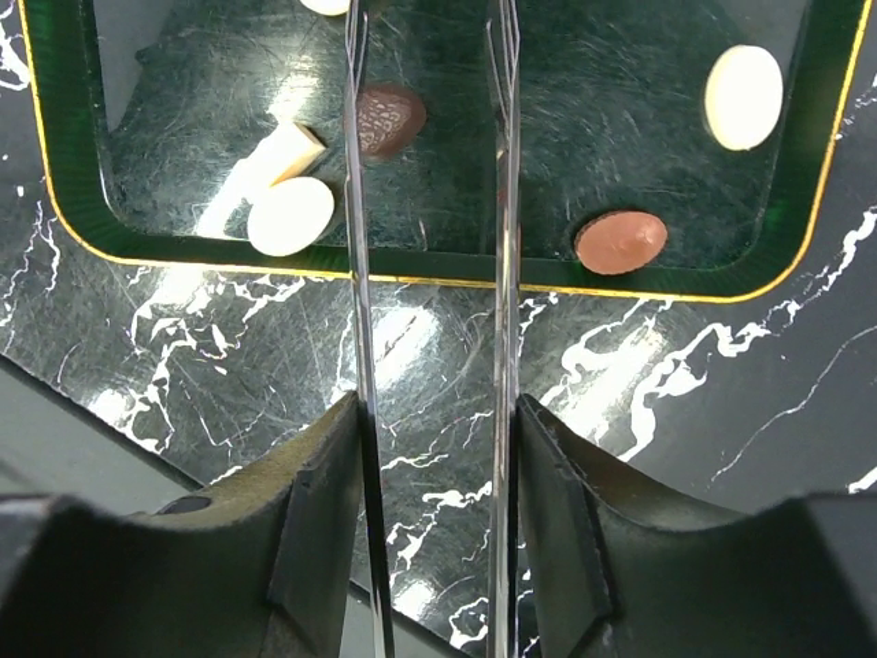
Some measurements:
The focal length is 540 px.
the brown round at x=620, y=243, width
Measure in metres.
0.025 metres.
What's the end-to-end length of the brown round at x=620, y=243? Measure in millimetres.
37 millimetres.
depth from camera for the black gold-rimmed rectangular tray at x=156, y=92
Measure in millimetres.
227 millimetres.
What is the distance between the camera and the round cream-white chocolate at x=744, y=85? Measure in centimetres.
21.0 centimetres.
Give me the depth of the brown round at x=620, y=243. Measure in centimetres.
22.1 centimetres.
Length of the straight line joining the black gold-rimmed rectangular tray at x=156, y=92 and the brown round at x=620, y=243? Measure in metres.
0.206 metres.
